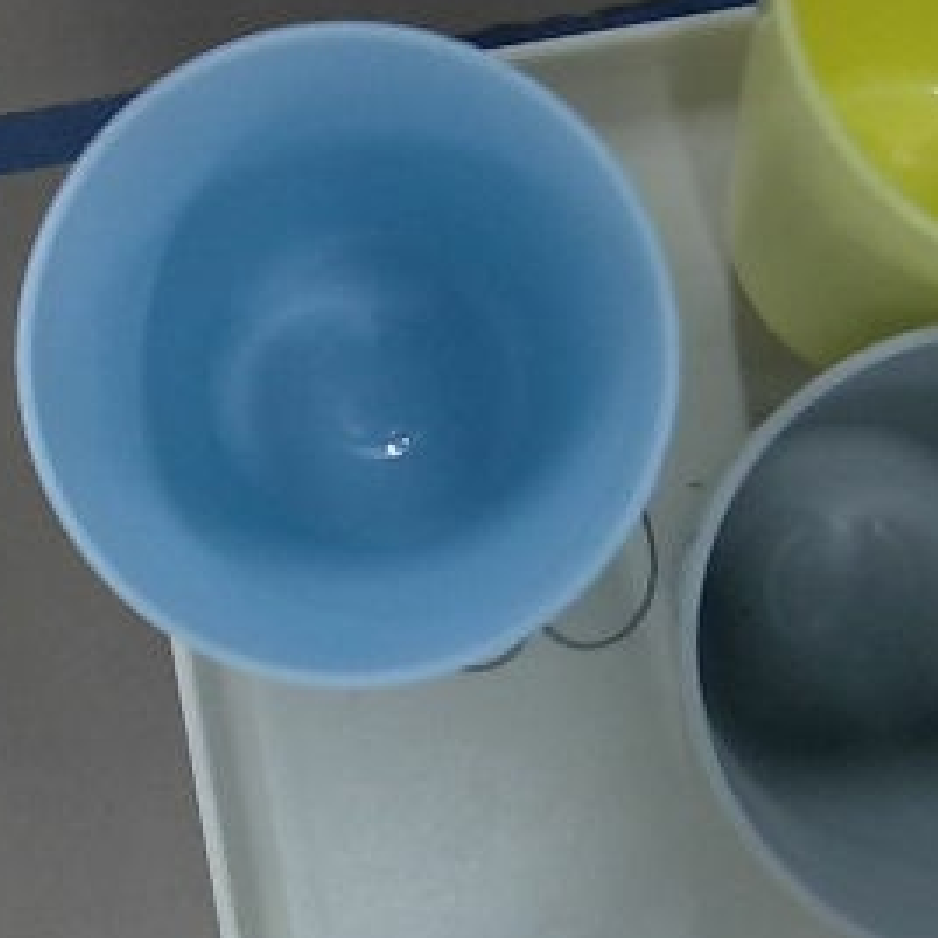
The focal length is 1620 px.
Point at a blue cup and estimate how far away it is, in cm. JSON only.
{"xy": [348, 351], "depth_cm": 26.3}
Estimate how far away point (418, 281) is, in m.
0.255
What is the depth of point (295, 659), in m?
0.184
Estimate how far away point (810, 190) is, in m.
0.203
